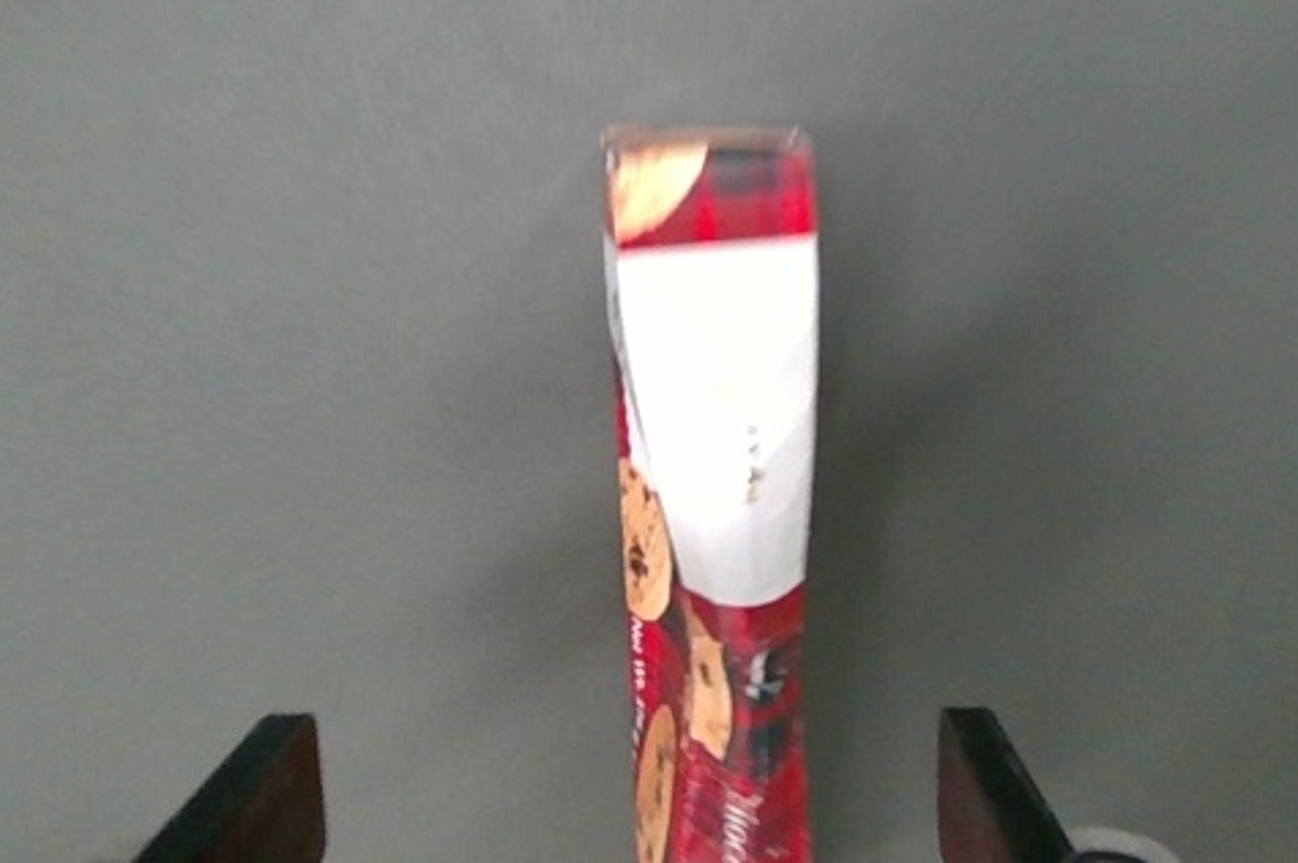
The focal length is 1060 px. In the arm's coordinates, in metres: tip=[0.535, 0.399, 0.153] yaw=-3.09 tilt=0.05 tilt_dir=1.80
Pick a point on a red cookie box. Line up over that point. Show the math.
Red cookie box: at (717, 553)
Going straight down, the gripper lands at: (641, 520)
Offset right in the picture ~ 0.017 m
Offset up in the picture ~ -0.002 m
Picture right, in the arm's axes = (cos(yaw), sin(yaw)) = (cos(-3.09), sin(-3.09)) = (-0.999, -0.052)
Picture up, in the arm's axes = (-sin(yaw), cos(yaw)) = (0.052, -0.999)
Move = offset right * picture right + offset up * picture up = 0.017 * (-0.999, -0.052) + (-0.002) * (0.052, -0.999) = (-0.017, 0.001) m
New position = tip + move = (0.535, 0.399) + (-0.017, 0.001) = (0.518, 0.400) m
Length of the move = sqrt((-0.017)**2 + 0.001**2) = 0.017 m
Lined up to begin with (within 0.02 m)? 0.017 < 0.02, so yes
